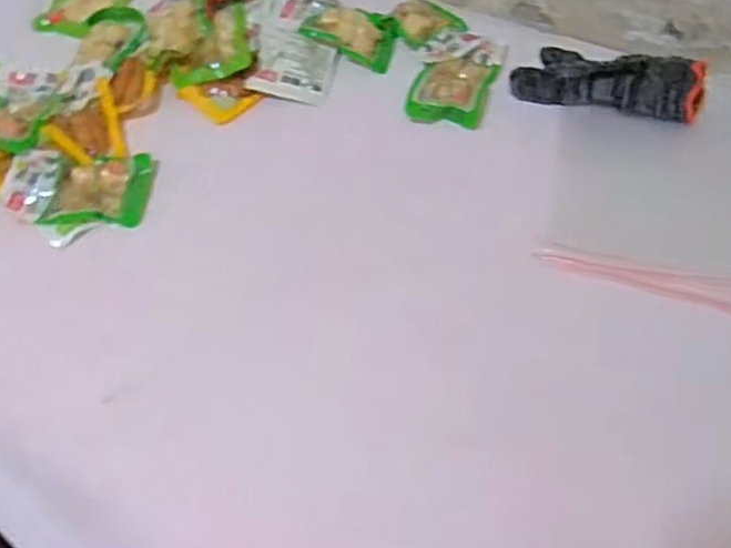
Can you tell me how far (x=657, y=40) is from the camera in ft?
2.326

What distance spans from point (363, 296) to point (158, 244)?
0.612 ft

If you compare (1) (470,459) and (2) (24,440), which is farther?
(2) (24,440)

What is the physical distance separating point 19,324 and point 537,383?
1.343 ft

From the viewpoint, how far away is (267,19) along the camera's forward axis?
0.765 metres

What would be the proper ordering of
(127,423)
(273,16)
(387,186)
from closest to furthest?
1. (127,423)
2. (387,186)
3. (273,16)

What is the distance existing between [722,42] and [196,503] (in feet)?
1.942

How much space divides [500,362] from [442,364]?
0.142 feet

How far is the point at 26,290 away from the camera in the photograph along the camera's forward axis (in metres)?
0.639

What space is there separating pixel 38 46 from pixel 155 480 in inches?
19.89

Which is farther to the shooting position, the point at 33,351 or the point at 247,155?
the point at 247,155

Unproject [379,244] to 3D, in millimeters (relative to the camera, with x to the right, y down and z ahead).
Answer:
(12, -24, 622)

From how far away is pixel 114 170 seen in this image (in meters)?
0.684

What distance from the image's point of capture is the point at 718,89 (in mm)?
668

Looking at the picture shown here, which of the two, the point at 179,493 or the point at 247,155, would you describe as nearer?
the point at 179,493

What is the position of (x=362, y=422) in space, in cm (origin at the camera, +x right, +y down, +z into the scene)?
(-0.2, 10.7, 55.1)

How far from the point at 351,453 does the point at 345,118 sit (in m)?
0.322

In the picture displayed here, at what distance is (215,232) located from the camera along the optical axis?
0.656 meters

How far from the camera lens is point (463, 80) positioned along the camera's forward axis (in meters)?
0.708

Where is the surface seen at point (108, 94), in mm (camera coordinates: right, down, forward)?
(-246, -173, 752)

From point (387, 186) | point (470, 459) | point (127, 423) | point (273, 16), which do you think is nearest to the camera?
point (470, 459)

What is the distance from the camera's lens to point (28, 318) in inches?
24.76

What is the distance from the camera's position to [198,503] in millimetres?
552
